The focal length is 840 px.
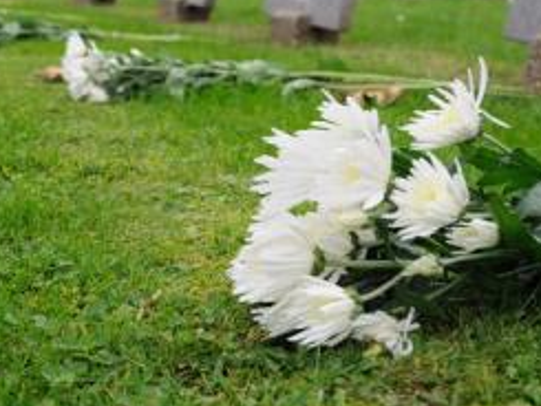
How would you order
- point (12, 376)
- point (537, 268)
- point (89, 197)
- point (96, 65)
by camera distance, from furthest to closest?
point (96, 65), point (89, 197), point (537, 268), point (12, 376)

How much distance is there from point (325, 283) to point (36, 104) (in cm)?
241

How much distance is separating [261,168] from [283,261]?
51.6 inches

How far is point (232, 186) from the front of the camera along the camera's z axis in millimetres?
2677

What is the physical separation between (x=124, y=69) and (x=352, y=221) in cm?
240

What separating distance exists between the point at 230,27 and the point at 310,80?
3862 millimetres

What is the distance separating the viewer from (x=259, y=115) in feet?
11.3

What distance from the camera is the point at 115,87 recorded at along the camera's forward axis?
3773 mm

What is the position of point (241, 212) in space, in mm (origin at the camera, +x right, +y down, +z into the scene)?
(-87, 28, 2438)

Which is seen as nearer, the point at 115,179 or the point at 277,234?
the point at 277,234

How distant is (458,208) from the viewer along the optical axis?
1.57 m

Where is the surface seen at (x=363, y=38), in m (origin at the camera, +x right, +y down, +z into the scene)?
(0.71, -1.31, 6.81)

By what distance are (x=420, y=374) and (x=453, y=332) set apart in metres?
0.17

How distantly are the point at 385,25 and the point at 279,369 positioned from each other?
6.42 m

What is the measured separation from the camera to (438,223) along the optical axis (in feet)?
5.11

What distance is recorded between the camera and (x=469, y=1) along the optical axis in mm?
10848

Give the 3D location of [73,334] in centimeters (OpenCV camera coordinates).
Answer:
(-40, 27, 167)

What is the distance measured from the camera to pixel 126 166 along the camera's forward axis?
111 inches

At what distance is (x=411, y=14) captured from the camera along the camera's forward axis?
8.64 metres

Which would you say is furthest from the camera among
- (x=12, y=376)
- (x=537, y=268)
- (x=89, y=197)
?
(x=89, y=197)

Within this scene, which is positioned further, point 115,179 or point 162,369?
point 115,179

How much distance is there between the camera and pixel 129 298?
1.87 meters

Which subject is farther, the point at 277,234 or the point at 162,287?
the point at 162,287
